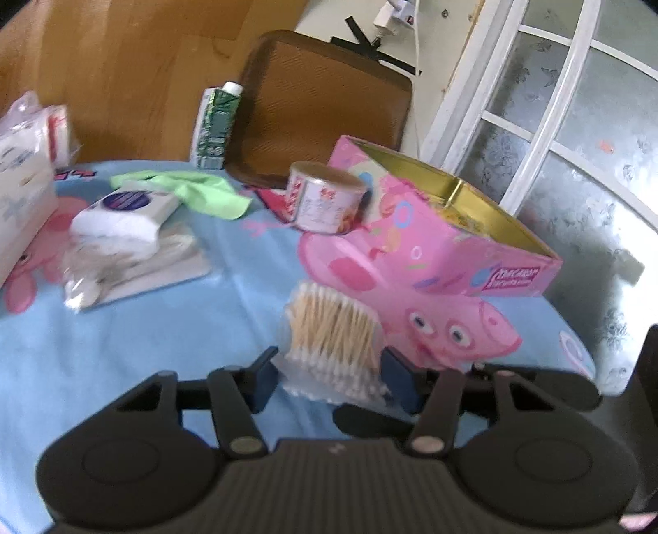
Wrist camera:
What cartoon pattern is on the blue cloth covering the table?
It is printed with pink cartoon pigs.
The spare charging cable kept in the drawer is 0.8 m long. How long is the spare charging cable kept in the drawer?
0.8 m
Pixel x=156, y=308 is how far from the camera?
~15.4 cm.
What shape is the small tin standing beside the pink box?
A short cylinder
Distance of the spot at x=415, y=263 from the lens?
~26.9 cm.
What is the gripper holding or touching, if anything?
Nothing is held between its jaws
